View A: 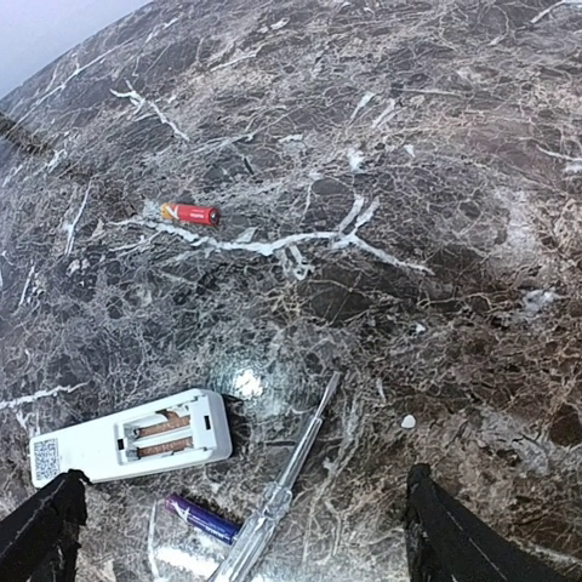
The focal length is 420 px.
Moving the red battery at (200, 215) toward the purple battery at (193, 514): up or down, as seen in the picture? down
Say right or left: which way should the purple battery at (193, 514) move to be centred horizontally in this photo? right
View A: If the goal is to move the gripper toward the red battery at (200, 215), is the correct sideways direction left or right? left
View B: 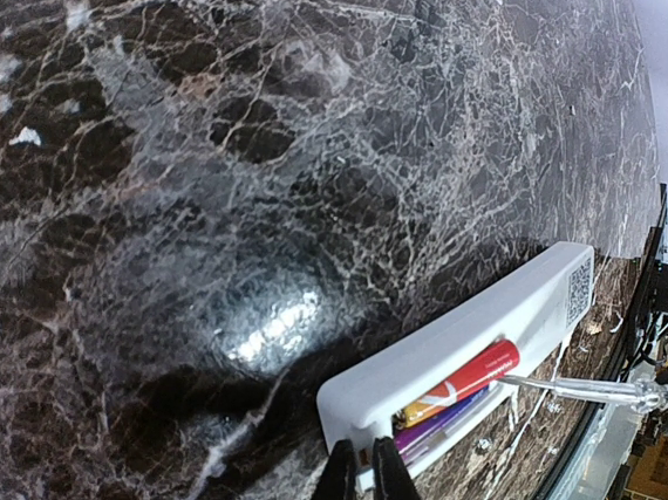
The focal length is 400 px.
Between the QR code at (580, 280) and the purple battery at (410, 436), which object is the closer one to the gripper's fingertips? purple battery
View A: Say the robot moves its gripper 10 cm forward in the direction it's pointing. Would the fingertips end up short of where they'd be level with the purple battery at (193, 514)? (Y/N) N.
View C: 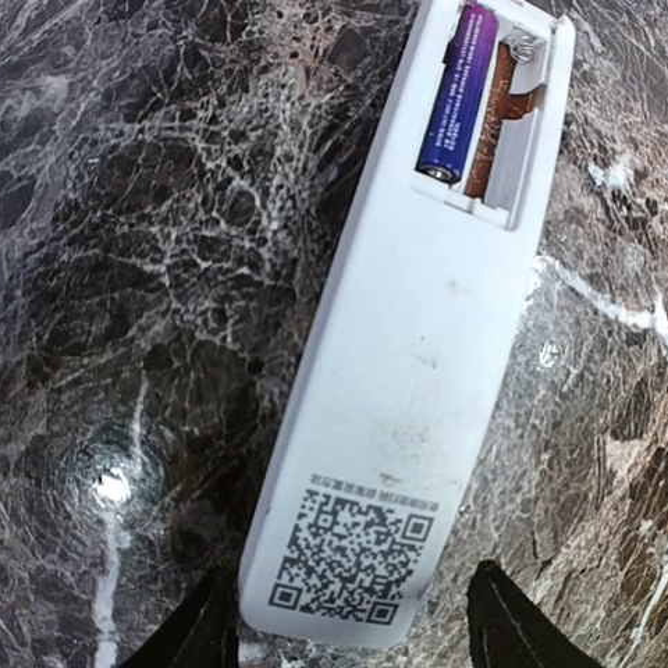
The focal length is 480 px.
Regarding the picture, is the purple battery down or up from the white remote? up
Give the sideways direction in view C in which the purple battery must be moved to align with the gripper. left
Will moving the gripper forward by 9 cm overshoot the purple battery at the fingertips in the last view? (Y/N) Y.
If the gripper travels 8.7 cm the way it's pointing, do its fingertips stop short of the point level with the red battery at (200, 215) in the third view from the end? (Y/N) Y.
